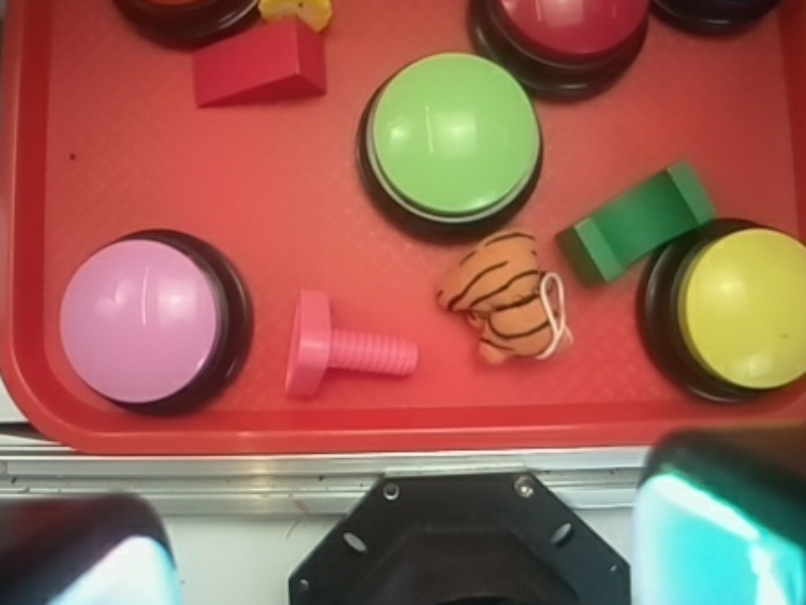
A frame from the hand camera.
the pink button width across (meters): 0.070
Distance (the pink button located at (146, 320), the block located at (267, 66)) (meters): 0.125
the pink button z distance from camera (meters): 0.246
